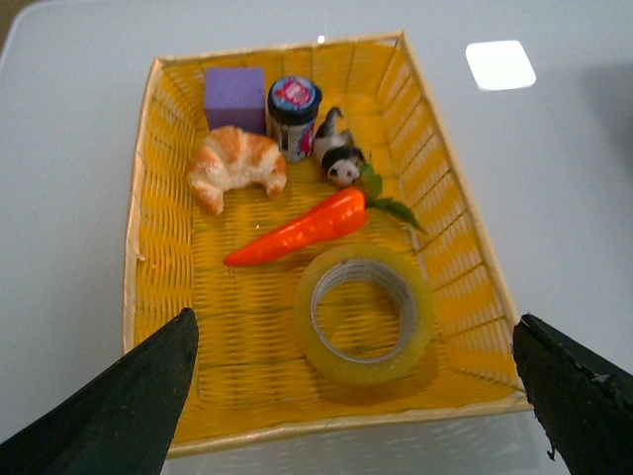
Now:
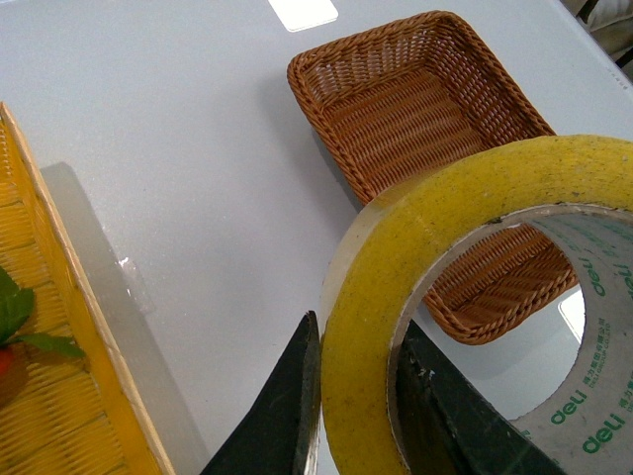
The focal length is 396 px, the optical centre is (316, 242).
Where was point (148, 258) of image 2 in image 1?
[471, 186]
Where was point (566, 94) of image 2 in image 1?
out of view
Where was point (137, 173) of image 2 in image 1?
[466, 119]
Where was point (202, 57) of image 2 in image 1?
[527, 43]
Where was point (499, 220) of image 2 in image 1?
moved
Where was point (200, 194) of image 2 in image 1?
[519, 148]
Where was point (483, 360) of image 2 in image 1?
out of view
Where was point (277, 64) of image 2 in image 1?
[600, 60]
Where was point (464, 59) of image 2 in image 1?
out of view
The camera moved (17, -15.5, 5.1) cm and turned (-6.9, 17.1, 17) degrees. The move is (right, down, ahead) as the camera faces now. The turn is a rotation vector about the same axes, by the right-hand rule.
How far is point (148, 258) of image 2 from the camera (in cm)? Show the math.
Match in image 1: (471, 186)
Lens distortion: small
With the camera's turn undone = (471, 186) rotated by (6.9, -17.1, -17) degrees = (321, 117)
Parallax in x = 321 - 148 = 173 px
Pixels from centre = 321 - 316 = 5 px
Depth = (focal length × move right - pixels from centre × move ahead) / parallax = (396 × 17 - 5 × 5.1) / 173 = (6732 - 25.5) / 173 = 6706.5 / 173 = 38.8 cm
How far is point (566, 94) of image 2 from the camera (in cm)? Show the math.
Match in image 1: out of view, so can't triangulate
Estimated depth ≈ 56.1 cm
